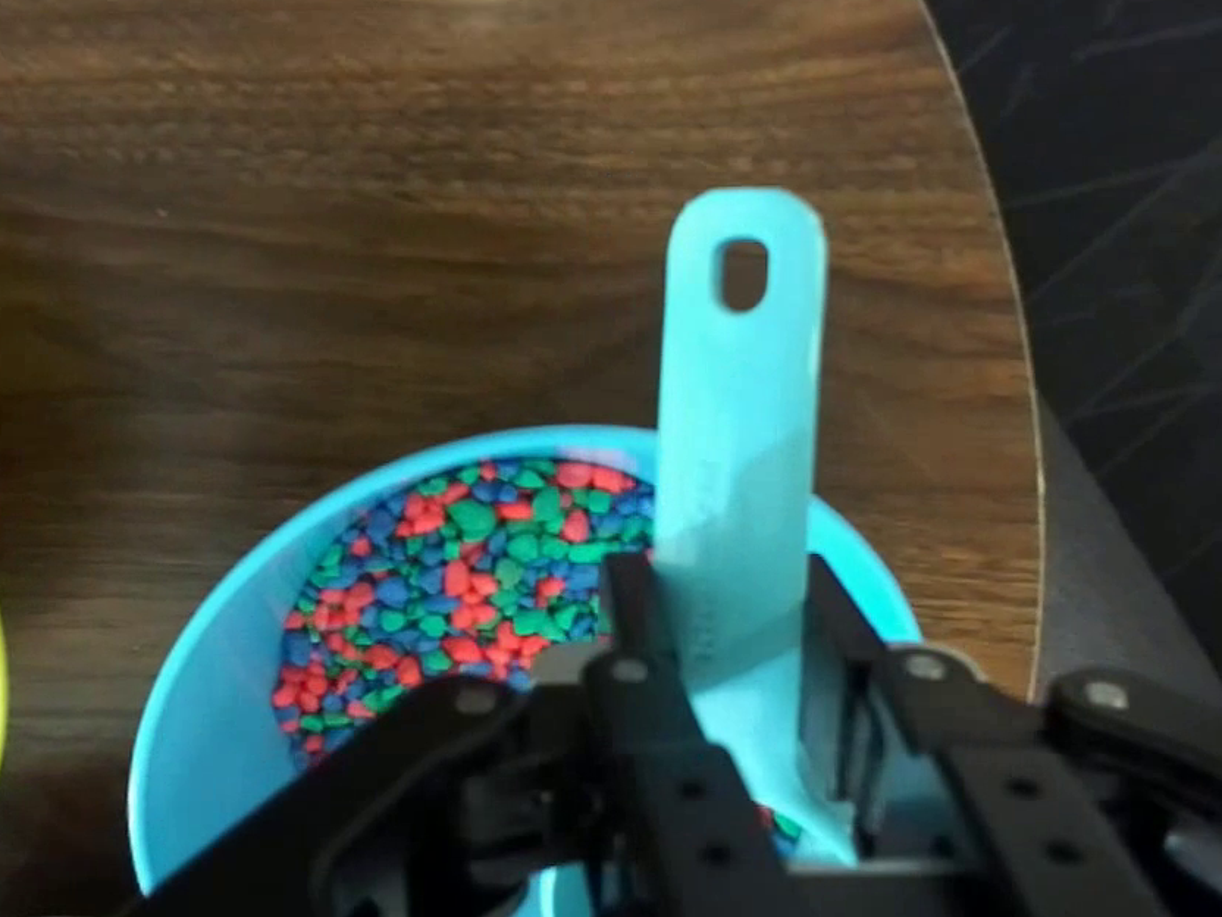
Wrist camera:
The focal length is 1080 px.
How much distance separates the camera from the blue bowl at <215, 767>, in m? 0.244 m.
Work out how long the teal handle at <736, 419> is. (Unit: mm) 69 mm.
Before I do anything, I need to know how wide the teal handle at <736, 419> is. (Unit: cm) 2.2 cm.
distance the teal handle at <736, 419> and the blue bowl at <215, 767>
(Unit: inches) 6.1 in.
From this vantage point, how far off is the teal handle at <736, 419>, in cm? 15.1 cm.
